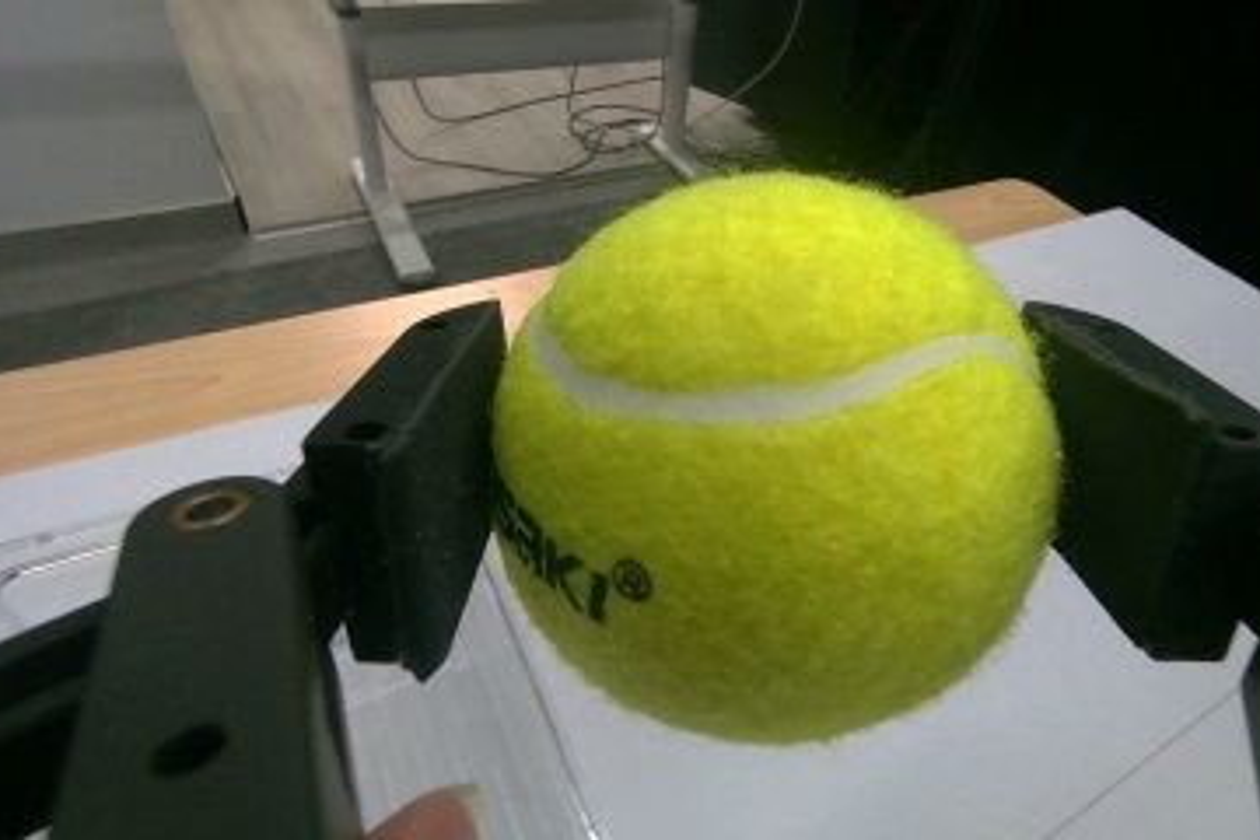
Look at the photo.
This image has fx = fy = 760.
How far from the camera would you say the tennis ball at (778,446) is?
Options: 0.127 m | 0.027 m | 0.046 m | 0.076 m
0.076 m
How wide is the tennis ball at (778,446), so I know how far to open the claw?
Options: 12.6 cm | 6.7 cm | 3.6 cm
6.7 cm
